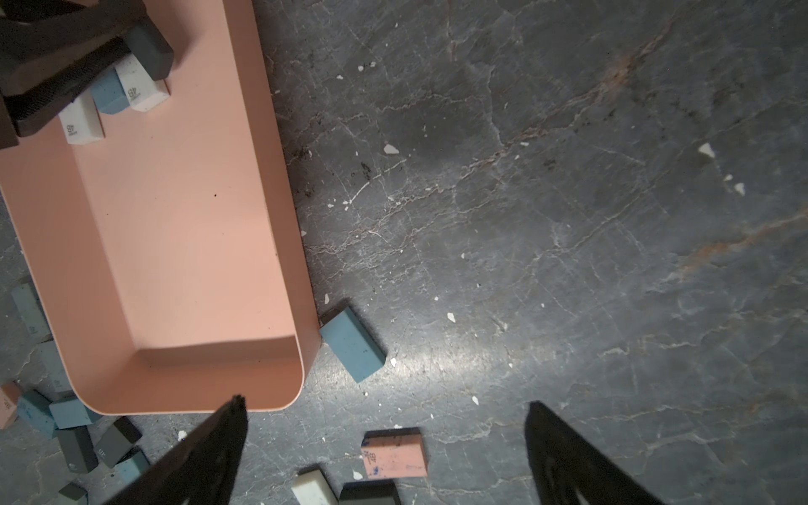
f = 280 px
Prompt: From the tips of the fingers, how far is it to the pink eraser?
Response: Approximately 13.4 cm.

